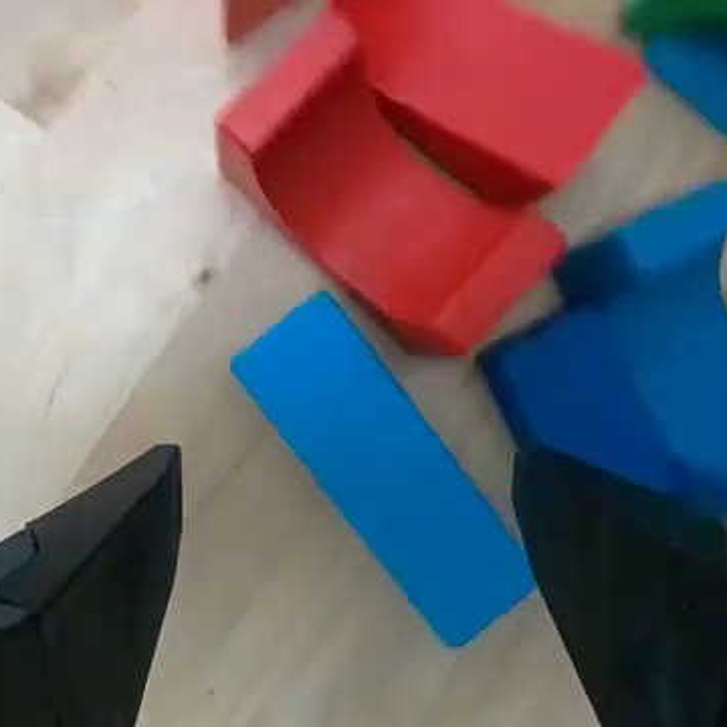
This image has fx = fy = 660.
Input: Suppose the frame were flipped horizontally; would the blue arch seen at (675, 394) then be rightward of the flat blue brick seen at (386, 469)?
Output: no
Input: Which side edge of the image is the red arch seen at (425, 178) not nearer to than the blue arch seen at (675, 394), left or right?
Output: right
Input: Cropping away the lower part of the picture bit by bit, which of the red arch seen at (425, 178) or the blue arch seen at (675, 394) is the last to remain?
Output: the red arch
